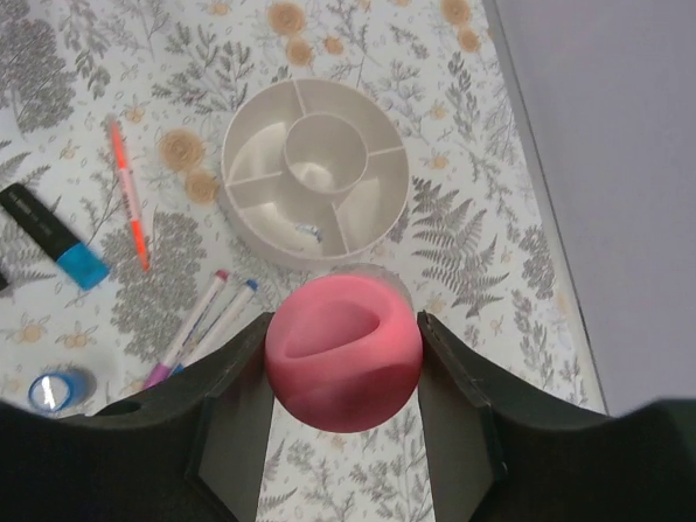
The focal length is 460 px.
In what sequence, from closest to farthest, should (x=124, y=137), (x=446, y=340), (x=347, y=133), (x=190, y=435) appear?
(x=190, y=435) → (x=446, y=340) → (x=347, y=133) → (x=124, y=137)

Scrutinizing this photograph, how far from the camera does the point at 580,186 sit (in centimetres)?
49.9

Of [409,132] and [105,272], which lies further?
[409,132]

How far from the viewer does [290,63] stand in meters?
0.471

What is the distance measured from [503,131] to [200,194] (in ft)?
1.113

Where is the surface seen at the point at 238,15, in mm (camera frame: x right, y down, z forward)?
(-111, -250, 466)

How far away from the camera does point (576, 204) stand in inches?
20.04

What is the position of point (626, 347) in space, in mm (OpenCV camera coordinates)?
(295, 92, 478)

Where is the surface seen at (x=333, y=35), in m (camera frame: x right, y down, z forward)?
(-0.016, -0.241, 0.489)

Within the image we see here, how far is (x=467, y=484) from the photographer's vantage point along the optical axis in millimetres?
78

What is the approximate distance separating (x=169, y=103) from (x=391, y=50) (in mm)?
242

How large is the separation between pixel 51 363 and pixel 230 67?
12.35 inches

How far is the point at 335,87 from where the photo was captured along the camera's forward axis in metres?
0.378

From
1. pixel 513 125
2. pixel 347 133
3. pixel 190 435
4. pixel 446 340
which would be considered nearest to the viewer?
pixel 190 435

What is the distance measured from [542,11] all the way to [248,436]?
566 millimetres

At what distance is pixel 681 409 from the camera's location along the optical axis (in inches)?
1.33

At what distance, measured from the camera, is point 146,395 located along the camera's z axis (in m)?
0.083

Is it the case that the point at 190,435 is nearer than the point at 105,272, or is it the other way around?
the point at 190,435

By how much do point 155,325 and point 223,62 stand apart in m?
0.262

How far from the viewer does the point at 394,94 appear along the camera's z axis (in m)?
0.495

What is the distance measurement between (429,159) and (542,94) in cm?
16.5

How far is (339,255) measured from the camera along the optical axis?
0.367 meters

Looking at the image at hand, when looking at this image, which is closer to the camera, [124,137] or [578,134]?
[124,137]
